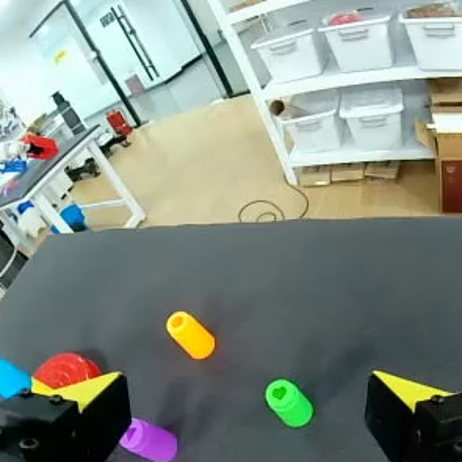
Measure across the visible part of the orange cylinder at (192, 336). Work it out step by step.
Real size ≈ 5.7 cm
Endpoints: (171, 315), (209, 353)
Apparent size = √((209 - 171)² + (353 - 315)²) = 54 px
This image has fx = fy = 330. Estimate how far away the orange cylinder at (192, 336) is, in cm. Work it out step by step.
Distance = focal length × real size / apparent size = 330 × 5.7 / 54 = 34.8 cm
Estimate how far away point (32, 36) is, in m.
3.43
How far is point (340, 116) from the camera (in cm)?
145.4
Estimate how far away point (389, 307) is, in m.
0.30
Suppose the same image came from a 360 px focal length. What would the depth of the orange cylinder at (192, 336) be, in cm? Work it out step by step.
Distance = focal length × real size / apparent size = 360 × 5.7 / 54 = 38.0 cm
